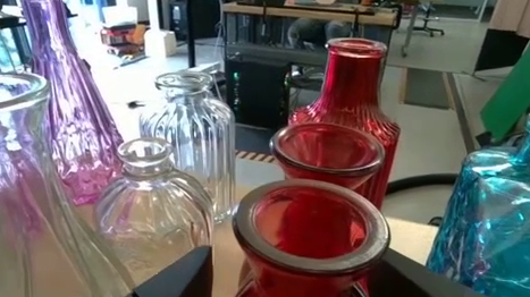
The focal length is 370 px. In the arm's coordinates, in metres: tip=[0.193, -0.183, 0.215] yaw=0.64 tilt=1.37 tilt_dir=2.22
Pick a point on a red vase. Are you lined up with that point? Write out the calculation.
Red vase: pixel (345, 107)
Where the gripper would land, going straight down: (291, 260)
Gap right in the image ≈ 0.034 m
Gap up in the image ≈ 0.097 m
Image right, in the arm's axes = (cos(yaw), sin(yaw)) = (cos(0.64), sin(0.64)) = (0.802, 0.597)
Image up, in the arm's axes = (-sin(yaw), cos(yaw)) = (-0.597, 0.802)
Move = gap right * image right + gap up * image up = 0.034 * (0.802, 0.597) + 0.097 * (-0.597, 0.802) = (-0.031, 0.098) m
Target = tip + move = (0.193, -0.183) + (-0.031, 0.098) = (0.162, -0.085) m
Length of the move = sqrt((-0.031)^2 + 0.098^2) = 0.103 m
Lined up (within 0.02 m)? 0.103 >= 0.02, so no
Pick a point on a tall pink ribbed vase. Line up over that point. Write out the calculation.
Tall pink ribbed vase: pixel (81, 129)
Where the gripper would land, going straight down: (291, 260)
Gap right in the image ≈ -0.139 m
Gap up in the image ≈ 0.170 m
Image right, in the arm's axes = (cos(yaw), sin(yaw)) = (cos(0.64), sin(0.64)) = (0.802, 0.597)
Image up, in the arm's axes = (-sin(yaw), cos(yaw)) = (-0.597, 0.802)
Move = gap right * image right + gap up * image up = -0.139 * (0.802, 0.597) + 0.170 * (-0.597, 0.802) = (-0.213, 0.053) m
Target = tip + move = (0.193, -0.183) + (-0.213, 0.053) = (-0.020, -0.130) m
Length of the move = sqrt((-0.213)^2 + 0.053^2) = 0.219 m
Lined up before moving (within 0.02 m)? 0.219 >= 0.02, so no
